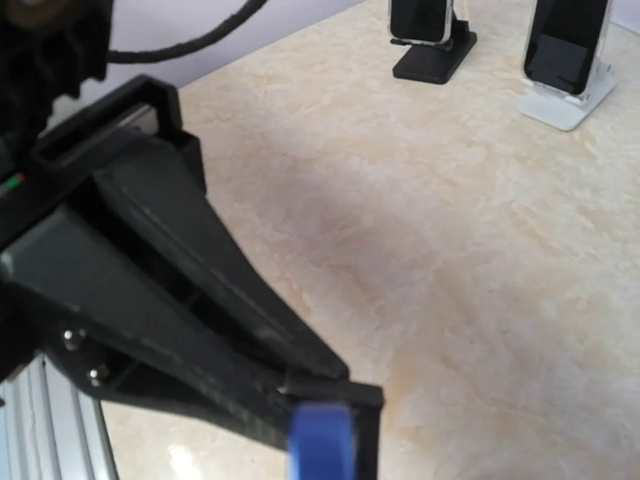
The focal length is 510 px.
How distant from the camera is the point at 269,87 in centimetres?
64.4

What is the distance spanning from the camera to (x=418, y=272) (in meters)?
0.402

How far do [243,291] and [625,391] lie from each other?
29.8cm

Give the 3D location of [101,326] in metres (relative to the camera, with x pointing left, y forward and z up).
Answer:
(0.046, 0.104, -0.019)

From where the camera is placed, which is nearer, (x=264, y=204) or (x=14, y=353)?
(x=14, y=353)

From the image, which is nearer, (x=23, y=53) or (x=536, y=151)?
(x=23, y=53)

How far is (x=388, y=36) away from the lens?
2.168 ft

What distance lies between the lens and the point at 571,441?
28.8 centimetres

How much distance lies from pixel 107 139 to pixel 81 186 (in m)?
0.019

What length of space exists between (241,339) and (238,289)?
0.028 meters

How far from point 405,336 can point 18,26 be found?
13.12 inches

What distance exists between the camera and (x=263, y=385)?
0.111 m

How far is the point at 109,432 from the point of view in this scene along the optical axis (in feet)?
1.219

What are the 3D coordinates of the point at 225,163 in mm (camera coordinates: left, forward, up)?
(100, 559, 85)

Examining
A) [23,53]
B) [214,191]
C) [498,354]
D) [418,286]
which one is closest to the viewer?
[23,53]

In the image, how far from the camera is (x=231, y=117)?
2.032 ft

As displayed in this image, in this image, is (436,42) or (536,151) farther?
(436,42)

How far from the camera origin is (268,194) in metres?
0.507

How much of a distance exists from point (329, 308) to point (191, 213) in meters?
0.288

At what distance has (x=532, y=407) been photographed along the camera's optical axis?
31.0 cm

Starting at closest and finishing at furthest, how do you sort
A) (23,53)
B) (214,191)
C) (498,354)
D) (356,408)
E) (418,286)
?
1. (23,53)
2. (356,408)
3. (498,354)
4. (418,286)
5. (214,191)

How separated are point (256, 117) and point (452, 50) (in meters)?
0.251

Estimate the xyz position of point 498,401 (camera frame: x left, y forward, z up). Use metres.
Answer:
(-0.121, 0.319, -0.107)
